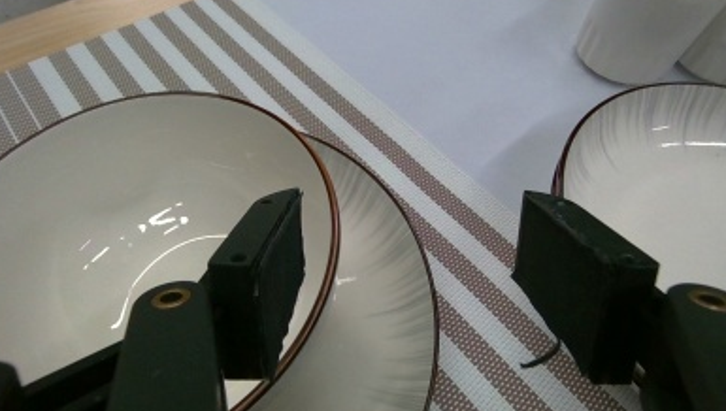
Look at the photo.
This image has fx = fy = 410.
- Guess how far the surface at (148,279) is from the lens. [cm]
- 17.2 centimetres
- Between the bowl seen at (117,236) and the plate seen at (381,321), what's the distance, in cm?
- 11.1 centimetres
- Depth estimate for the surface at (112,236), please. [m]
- 0.164 metres
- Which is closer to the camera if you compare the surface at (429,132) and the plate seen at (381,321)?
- the plate seen at (381,321)
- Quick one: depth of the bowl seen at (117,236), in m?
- 0.166 metres
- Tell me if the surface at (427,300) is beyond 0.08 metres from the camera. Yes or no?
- yes
